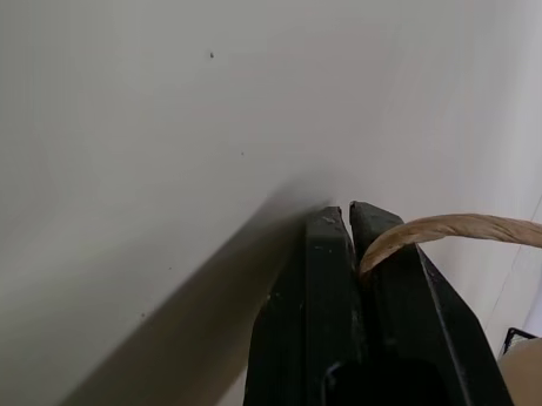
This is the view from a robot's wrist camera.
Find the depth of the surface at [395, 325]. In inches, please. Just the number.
2.5
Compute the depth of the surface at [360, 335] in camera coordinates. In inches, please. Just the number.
2.5
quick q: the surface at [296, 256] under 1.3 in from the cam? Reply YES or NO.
NO.
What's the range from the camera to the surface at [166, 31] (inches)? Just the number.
2.5
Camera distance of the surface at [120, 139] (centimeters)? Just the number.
6.3
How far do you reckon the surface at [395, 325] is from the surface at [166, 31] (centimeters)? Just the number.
5.1
